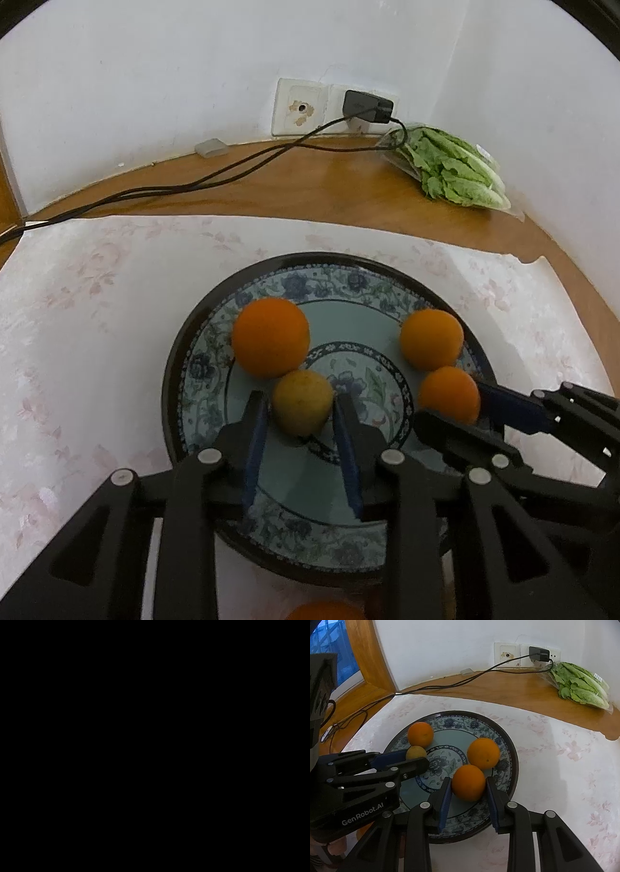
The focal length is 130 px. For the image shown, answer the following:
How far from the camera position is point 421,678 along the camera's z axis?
36.2 centimetres

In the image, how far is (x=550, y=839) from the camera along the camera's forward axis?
0.043 m

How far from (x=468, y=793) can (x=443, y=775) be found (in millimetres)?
50

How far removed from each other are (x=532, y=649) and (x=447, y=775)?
0.428 meters

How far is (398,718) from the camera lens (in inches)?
9.81

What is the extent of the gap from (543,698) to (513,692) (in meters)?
0.068

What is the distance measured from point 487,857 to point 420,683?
446 mm

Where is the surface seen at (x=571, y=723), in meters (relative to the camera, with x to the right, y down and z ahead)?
(0.194, -0.041, 0.176)

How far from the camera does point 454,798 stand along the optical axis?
0.126 metres

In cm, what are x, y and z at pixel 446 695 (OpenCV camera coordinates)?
(-4.5, -11.8, 28.6)

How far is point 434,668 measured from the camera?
0.344 meters

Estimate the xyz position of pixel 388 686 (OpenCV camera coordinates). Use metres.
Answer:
(-0.253, -0.195, 0.340)

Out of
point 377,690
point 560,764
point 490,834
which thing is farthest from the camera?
point 377,690

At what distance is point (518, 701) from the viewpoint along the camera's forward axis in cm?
23.4

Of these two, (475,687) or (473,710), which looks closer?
(473,710)

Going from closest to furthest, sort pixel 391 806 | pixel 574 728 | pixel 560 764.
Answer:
pixel 391 806 → pixel 560 764 → pixel 574 728

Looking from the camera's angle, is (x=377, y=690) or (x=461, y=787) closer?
(x=461, y=787)

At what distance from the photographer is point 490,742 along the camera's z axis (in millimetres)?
130

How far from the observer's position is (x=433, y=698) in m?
0.284

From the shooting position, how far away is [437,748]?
0.172 metres

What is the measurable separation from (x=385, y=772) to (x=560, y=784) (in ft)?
0.591

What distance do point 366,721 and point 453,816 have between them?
0.355 metres

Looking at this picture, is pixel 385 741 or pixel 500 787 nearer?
pixel 500 787
